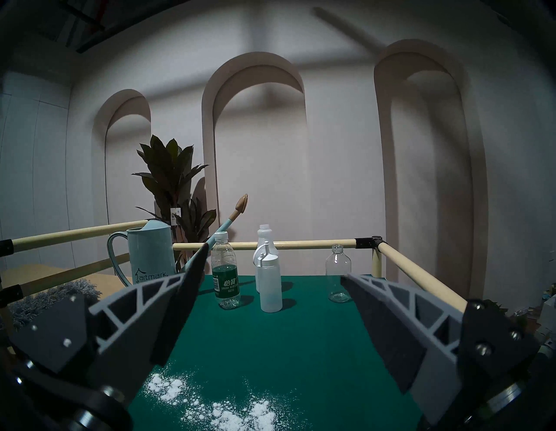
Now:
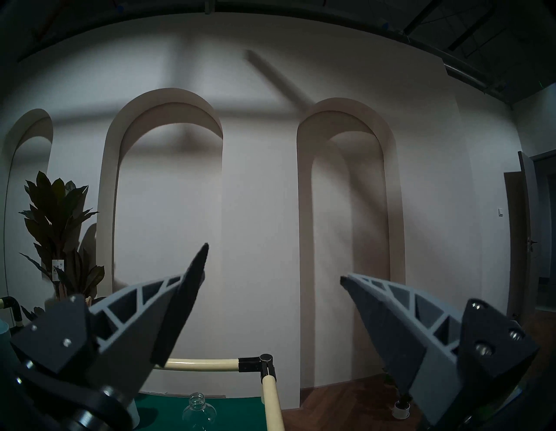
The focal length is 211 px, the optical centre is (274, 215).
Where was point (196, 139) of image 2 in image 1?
[277, 96]
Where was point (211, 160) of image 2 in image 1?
[293, 114]
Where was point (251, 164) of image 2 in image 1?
[333, 110]
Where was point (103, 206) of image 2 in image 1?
[207, 162]
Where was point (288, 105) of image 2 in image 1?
[361, 51]
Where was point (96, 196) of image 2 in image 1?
[201, 154]
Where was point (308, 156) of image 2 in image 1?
[386, 98]
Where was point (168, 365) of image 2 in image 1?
[301, 245]
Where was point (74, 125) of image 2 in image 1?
[169, 98]
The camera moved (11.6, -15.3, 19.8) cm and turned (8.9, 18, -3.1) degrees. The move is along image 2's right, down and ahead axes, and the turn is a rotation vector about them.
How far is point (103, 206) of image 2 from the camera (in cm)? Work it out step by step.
Match in image 1: (207, 162)
Lens distortion: too large to triangulate
Depth by eye ~ 126.5 cm
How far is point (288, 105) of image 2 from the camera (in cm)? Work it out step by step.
Match in image 1: (361, 51)
Lens distortion: too large to triangulate
Depth by eye ~ 145.7 cm
